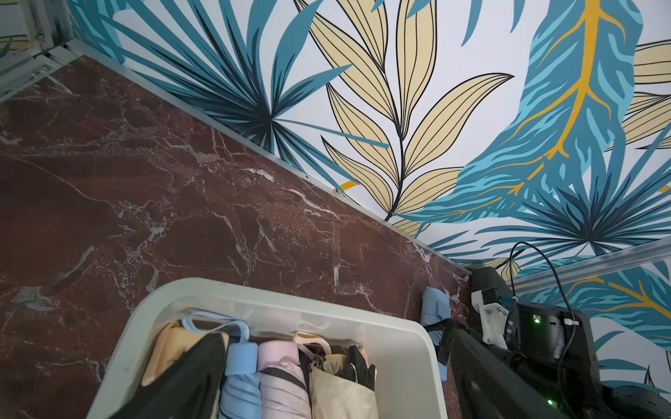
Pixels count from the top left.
[request] The spot at pixel x=613, y=159 and the spot at pixel x=311, y=318: which is further from the camera?
[reply] the spot at pixel x=613, y=159
[request] What's the depth of the spot at pixel x=387, y=320 in this frame? No need to be exact. Spell it out.
[reply] twenty-five centimetres
[request] The spot at pixel x=270, y=95 closer than 20 centimetres to the lens?
[reply] no
[request] The spot at pixel x=270, y=95 from the spot at pixel x=242, y=297, distance? No need to be exact. Spell it out.
[reply] thirty-three centimetres
[request] How far away from the viewer does the spot at pixel x=275, y=123 sit? No need to be exact. Spell it out.
[reply] forty-four centimetres
[request] What is the depth value of the spot at pixel x=308, y=404? No need to be exact. Spell it out.
[reply] twenty-four centimetres
